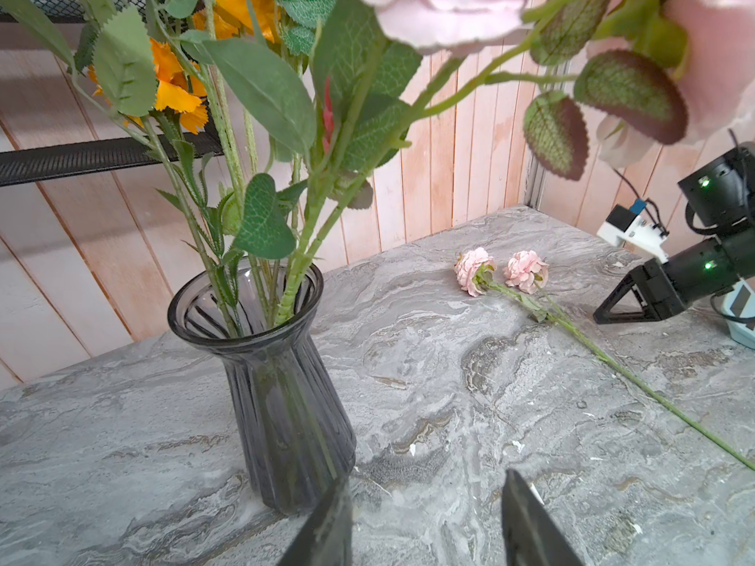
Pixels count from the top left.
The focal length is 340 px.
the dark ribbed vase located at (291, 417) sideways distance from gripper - Left 0.10 meters.
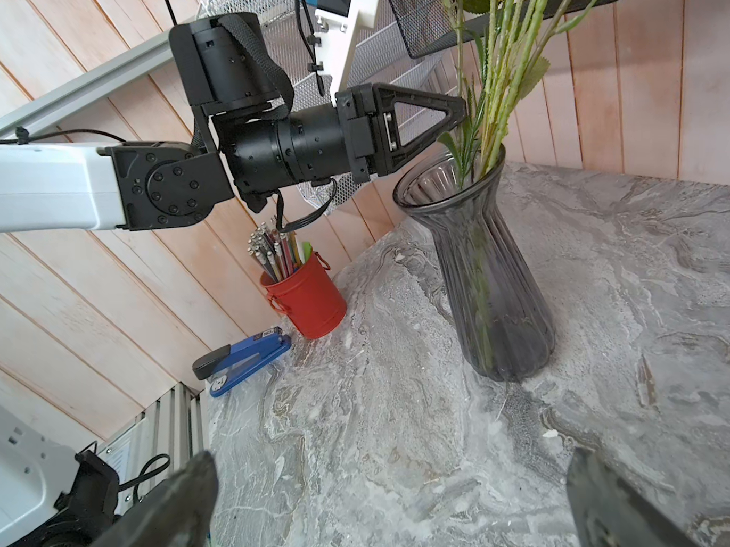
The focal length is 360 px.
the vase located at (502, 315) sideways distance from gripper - Right 0.10 meters.
